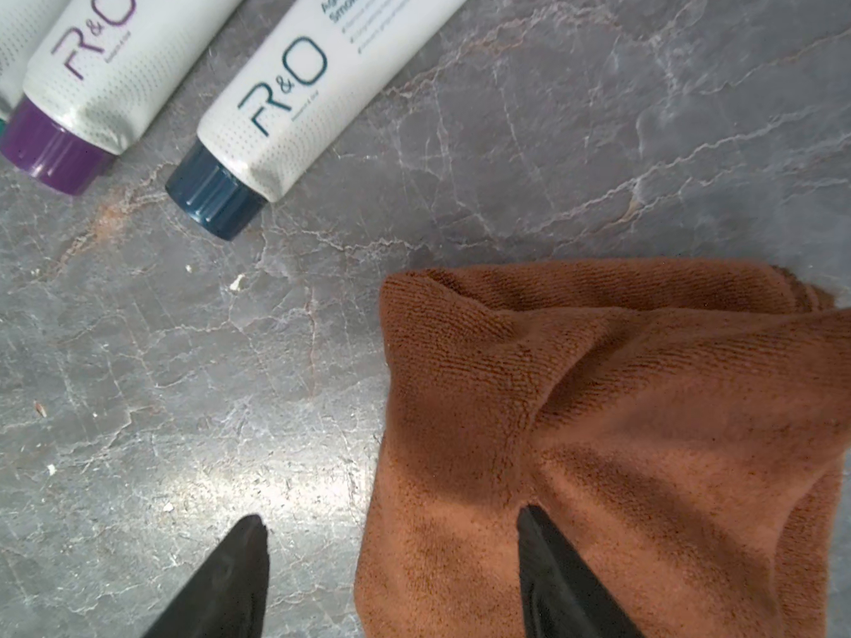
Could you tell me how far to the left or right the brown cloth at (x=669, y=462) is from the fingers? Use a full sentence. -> With respect to the gripper tips, the lateral displacement of the brown cloth is 8.3 cm right.
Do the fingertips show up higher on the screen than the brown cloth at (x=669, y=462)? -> No.
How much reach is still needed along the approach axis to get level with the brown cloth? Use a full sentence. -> The approach-axis offset between the TCP and the brown cloth is 3.3 cm.
